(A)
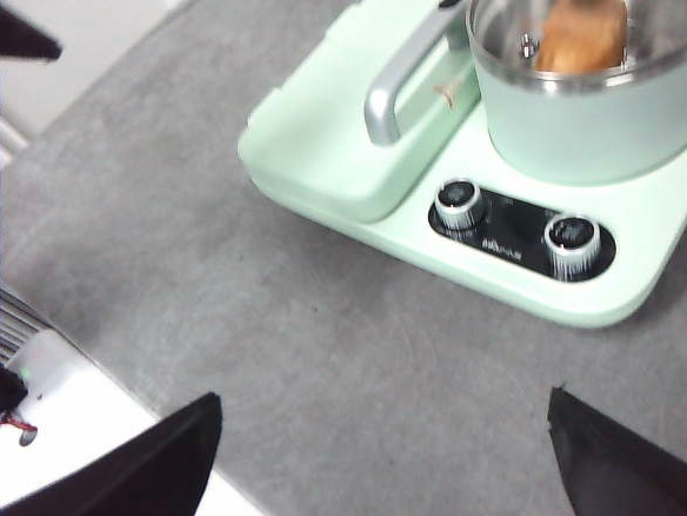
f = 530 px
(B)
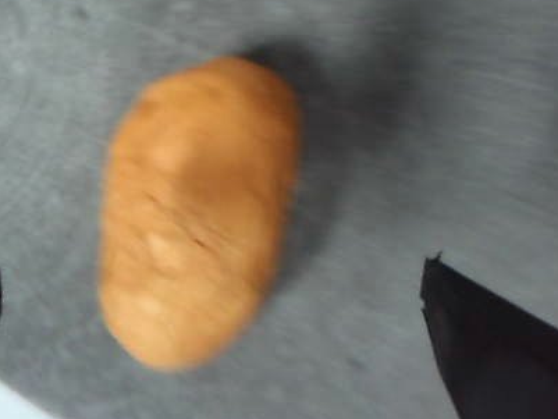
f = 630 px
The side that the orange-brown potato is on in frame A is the right.
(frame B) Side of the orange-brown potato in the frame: left.
